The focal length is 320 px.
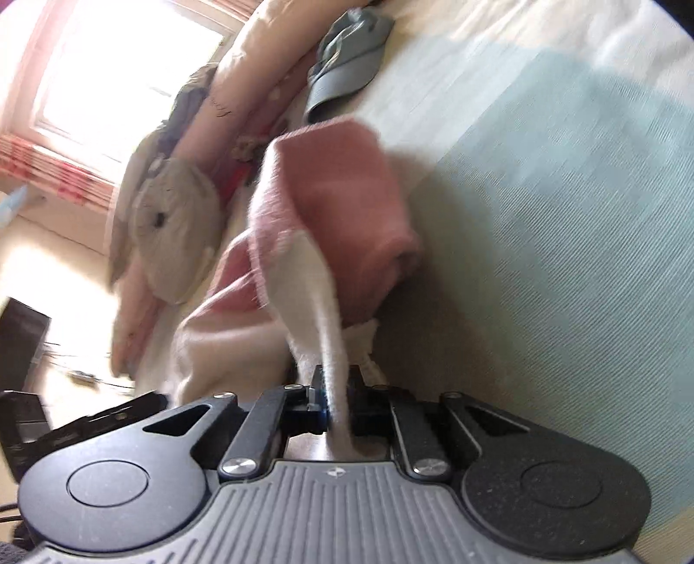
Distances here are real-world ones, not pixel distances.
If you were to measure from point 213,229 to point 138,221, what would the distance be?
0.986ft

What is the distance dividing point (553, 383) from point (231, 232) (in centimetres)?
58.8

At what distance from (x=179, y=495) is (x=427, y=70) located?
362mm

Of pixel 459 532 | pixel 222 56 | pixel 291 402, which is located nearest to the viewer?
pixel 459 532

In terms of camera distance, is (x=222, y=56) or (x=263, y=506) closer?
(x=263, y=506)

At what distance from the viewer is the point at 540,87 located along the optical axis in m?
0.143

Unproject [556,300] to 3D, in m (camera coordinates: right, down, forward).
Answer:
(0.095, 0.001, 0.116)

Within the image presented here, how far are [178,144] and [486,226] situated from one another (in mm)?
819

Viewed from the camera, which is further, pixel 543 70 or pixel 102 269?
pixel 102 269

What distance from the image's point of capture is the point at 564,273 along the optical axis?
4.54 inches

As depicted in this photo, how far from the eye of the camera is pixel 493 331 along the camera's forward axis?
0.137 meters

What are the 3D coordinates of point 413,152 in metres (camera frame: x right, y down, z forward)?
(0.060, -0.115, 0.231)

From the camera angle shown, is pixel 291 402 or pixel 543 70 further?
pixel 543 70

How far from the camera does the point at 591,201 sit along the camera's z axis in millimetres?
110

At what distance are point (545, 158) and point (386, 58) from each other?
335 millimetres

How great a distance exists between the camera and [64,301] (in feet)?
5.801

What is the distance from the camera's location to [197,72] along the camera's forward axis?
668mm

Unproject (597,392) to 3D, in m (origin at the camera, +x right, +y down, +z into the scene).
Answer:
(0.099, 0.036, 0.089)

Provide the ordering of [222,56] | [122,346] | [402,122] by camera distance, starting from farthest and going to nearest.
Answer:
[222,56] > [122,346] > [402,122]

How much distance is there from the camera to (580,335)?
0.336 ft

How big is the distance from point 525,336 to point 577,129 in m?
0.117

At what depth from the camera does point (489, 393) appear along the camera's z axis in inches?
5.01

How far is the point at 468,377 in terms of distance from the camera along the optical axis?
13.9 centimetres
